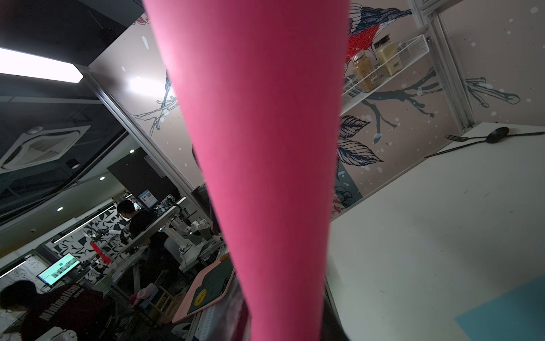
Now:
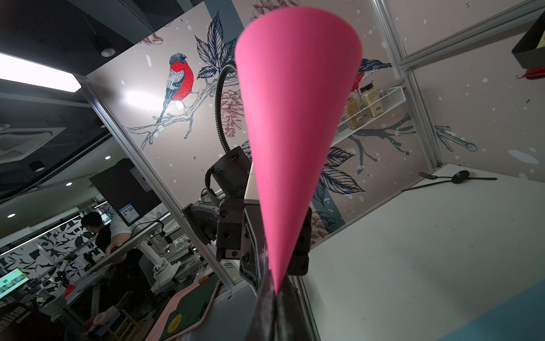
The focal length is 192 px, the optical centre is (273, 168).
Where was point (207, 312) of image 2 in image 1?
[228, 287]
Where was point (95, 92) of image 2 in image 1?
[99, 81]
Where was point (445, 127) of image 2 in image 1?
[479, 79]
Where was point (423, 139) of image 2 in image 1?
[451, 97]
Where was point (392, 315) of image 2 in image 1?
[413, 287]
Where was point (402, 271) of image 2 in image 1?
[425, 241]
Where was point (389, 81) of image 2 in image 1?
[409, 32]
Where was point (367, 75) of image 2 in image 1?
[382, 27]
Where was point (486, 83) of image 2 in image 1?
[536, 13]
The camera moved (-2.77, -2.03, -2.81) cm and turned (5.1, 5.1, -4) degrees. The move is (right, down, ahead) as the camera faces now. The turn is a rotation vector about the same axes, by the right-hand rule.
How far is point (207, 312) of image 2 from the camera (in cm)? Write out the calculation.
Match in image 1: (228, 287)
Lens distortion: small, but non-square pixels can throw off triangulation
Depth by eye ≈ 76.9 cm
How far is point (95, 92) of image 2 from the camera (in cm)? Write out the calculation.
Match in image 1: (99, 81)
Lens distortion: small, but non-square pixels can throw off triangulation
Depth by eye ≈ 65.7 cm
